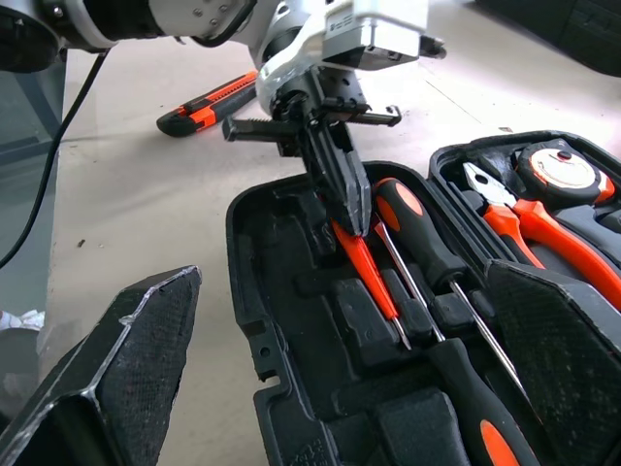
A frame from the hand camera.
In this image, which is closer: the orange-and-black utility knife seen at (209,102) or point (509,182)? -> point (509,182)
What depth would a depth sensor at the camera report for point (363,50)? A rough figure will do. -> 7 in
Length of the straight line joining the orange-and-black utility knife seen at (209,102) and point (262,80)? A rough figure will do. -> 6 in
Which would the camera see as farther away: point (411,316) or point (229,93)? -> point (229,93)
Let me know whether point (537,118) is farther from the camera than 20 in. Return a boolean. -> false
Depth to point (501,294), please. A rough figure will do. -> 4 in
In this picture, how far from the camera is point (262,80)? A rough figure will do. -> 9 in
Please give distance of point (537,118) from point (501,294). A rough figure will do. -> 14 in
